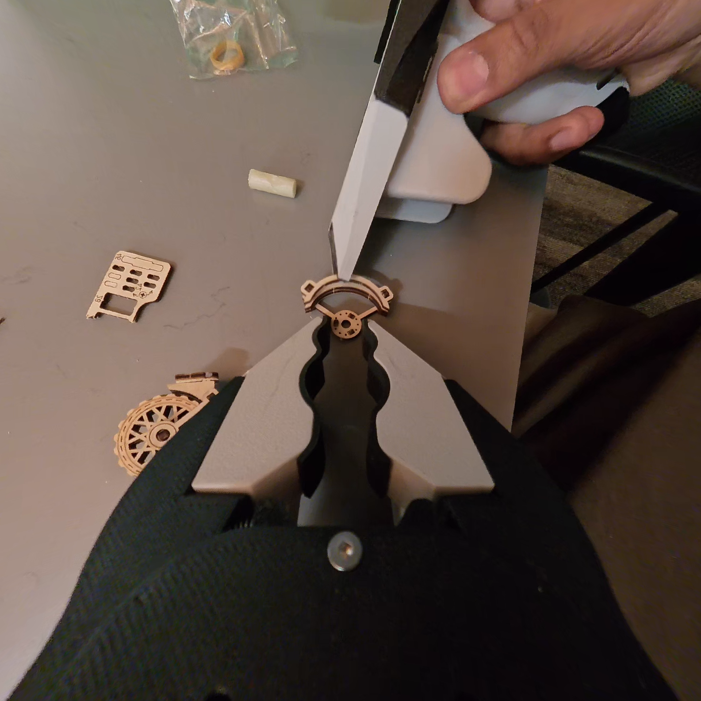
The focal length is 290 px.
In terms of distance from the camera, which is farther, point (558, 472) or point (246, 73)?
point (246, 73)

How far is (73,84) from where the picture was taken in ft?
0.576

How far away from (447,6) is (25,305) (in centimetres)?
22.5

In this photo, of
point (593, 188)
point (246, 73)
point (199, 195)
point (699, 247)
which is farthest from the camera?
point (593, 188)

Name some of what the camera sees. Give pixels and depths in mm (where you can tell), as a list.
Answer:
- ring (229, 65)
- cream cylinder (272, 184): 162 mm
- grey table (152, 152): 170 mm
- slotted wooden plate (129, 286): 148 mm
- wooden wheel assembly (159, 428): 115 mm

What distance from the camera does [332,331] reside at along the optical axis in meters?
0.153

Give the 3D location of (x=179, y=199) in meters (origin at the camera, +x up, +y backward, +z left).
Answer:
(0.084, -0.164, 0.096)

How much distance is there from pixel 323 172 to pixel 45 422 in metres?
0.190

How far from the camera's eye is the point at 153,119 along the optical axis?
0.174 m

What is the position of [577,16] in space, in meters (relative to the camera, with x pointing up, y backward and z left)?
(0.114, -0.101, -0.077)

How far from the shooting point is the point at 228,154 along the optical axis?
0.568ft

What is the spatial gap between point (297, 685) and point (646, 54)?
21.4 cm

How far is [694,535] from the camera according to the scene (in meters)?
0.111

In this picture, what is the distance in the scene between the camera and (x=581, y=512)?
4.99 inches

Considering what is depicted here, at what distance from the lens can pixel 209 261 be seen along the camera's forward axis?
158mm

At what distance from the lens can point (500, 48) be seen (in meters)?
0.104

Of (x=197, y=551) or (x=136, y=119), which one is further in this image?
(x=136, y=119)

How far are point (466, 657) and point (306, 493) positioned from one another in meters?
0.045
